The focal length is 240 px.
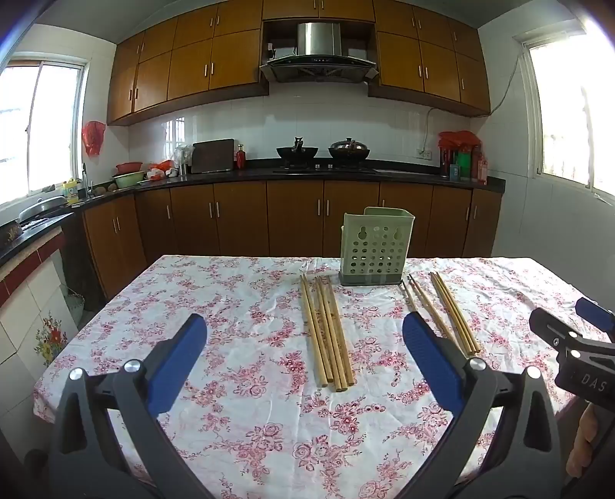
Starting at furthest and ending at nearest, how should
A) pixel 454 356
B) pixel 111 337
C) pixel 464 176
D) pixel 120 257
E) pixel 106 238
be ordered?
pixel 464 176
pixel 120 257
pixel 106 238
pixel 111 337
pixel 454 356

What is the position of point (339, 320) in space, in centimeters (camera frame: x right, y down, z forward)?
(5.0, 10.5, 34.0)

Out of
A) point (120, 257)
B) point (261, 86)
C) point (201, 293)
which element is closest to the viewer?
point (201, 293)

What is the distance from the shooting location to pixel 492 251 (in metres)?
1.591

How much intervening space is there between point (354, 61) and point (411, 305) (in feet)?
5.448

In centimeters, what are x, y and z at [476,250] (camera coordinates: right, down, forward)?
(141.8, 0.0, 160.0)

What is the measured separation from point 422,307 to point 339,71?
5.959ft

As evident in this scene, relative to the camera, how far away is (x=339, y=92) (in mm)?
1693

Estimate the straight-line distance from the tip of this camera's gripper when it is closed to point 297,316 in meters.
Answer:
0.237

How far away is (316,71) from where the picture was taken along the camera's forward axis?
4.664ft

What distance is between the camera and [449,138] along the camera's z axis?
1.653m

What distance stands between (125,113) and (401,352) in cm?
249.8

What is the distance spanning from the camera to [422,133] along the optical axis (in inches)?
70.30

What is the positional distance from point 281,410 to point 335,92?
215.3cm

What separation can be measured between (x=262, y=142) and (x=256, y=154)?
11.4 cm

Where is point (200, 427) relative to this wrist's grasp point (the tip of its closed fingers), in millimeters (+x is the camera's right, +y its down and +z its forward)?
(-106, 144, 39)

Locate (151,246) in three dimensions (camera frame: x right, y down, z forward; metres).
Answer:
(-1.267, -0.035, 1.644)

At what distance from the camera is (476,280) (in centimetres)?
44.5

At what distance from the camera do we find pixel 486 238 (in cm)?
155.6

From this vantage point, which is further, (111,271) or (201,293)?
(111,271)

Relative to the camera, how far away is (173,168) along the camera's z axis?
6.125 feet

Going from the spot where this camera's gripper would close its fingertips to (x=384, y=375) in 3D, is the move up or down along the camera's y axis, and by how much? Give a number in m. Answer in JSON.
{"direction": "down", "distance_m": 0.115}

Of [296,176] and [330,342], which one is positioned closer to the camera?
[330,342]

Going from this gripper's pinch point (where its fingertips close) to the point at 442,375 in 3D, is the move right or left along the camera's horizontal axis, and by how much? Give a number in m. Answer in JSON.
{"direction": "right", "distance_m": 0.052}

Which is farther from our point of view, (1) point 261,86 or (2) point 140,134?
(2) point 140,134

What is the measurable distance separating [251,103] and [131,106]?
1.138 meters

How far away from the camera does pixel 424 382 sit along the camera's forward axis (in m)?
0.223
